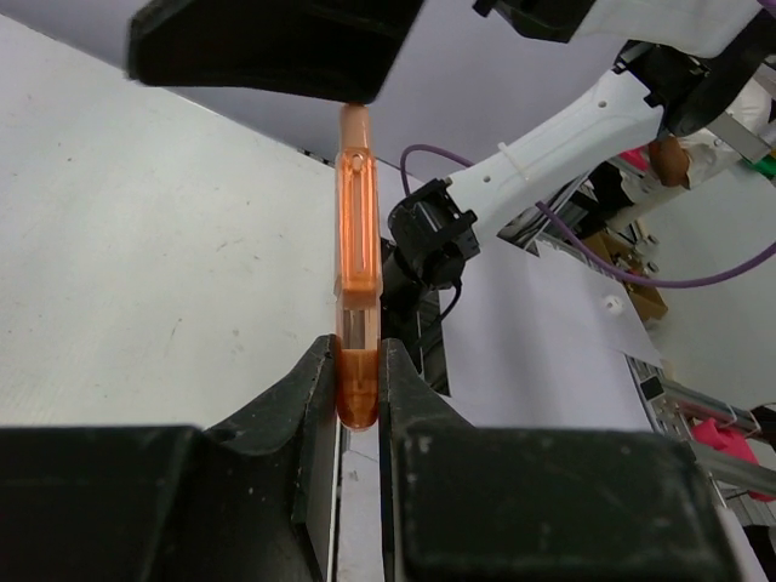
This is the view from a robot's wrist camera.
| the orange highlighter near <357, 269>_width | 13mm |
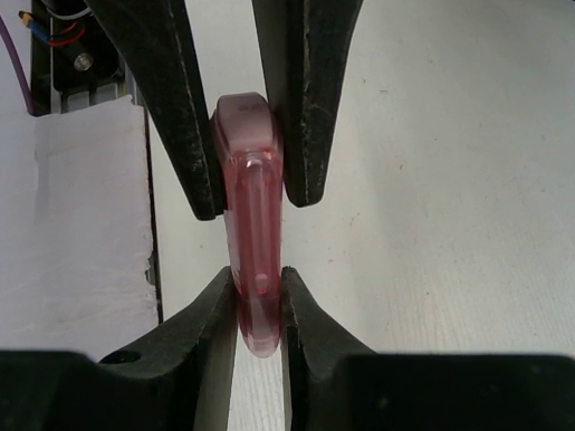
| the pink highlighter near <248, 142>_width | 13mm |
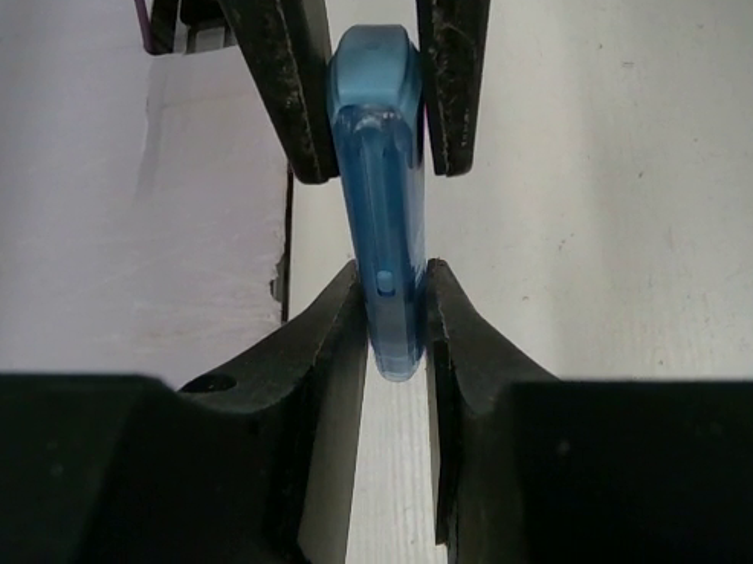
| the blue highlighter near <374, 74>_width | 13mm |
